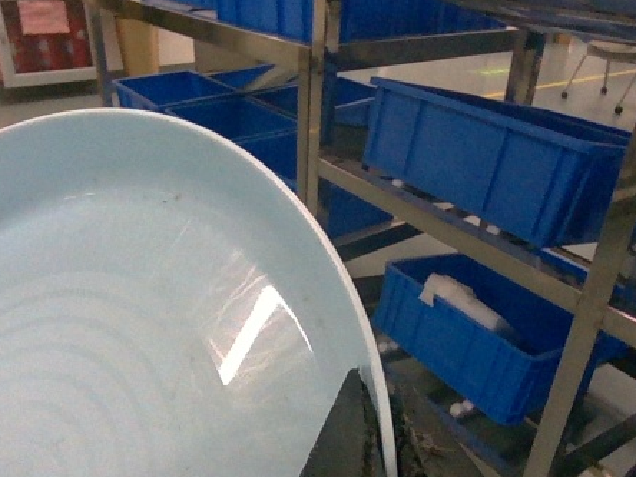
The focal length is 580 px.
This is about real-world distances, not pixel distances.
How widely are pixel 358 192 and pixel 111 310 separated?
1029 mm

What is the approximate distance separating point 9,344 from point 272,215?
7.8 centimetres

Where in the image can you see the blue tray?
(206,121)

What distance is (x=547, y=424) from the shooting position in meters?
0.900

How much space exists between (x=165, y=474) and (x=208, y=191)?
6.1 cm

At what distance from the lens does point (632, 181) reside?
0.707 m

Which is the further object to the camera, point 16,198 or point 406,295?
point 406,295

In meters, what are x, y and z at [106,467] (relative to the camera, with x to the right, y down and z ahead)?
(-0.044, 0.048, 0.118)

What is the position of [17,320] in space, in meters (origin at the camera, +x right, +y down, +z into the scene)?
(-0.075, 0.021, 0.142)

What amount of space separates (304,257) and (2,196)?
88 mm

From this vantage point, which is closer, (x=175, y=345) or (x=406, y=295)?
(x=175, y=345)

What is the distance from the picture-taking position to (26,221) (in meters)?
0.149

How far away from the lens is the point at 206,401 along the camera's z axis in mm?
118

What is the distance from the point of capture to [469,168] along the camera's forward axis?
98.6 cm

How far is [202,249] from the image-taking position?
5.13 inches

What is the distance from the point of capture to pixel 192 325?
0.126 metres

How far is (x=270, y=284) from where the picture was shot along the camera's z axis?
119mm

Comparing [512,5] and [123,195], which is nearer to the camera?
[123,195]
